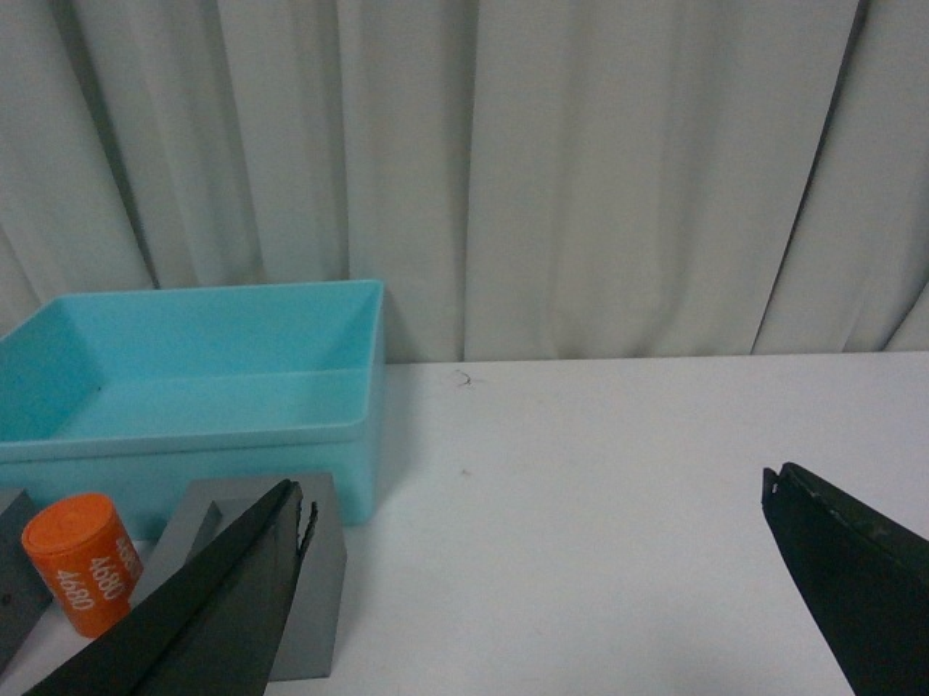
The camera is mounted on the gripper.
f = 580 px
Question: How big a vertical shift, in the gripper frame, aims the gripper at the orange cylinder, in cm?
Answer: You need 18.5 cm down.

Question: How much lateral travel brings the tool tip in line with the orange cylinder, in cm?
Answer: Maybe 22.5 cm to the left.

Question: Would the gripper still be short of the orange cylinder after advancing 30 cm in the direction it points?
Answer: nope

